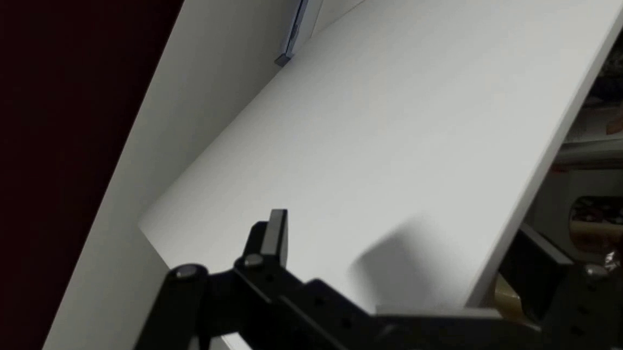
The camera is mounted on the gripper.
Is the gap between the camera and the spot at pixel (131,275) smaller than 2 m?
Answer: yes
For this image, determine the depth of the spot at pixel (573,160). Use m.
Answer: About 0.415 m from the camera.
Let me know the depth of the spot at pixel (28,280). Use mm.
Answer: 1115 mm.
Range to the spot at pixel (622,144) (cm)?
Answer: 36.6 cm from the camera.
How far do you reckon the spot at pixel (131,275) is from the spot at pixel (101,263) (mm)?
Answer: About 91 mm apart.
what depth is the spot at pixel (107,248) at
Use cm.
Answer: 109.1 cm.
